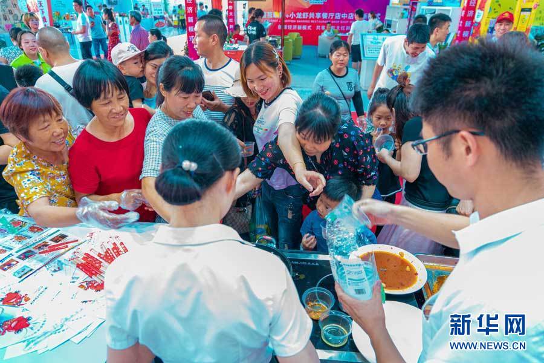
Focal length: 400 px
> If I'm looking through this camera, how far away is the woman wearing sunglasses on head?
1.6 m.
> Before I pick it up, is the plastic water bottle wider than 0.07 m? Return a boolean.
True
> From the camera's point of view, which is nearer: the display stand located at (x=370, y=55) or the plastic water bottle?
The plastic water bottle.
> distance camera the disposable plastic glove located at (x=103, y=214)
1.2 m.
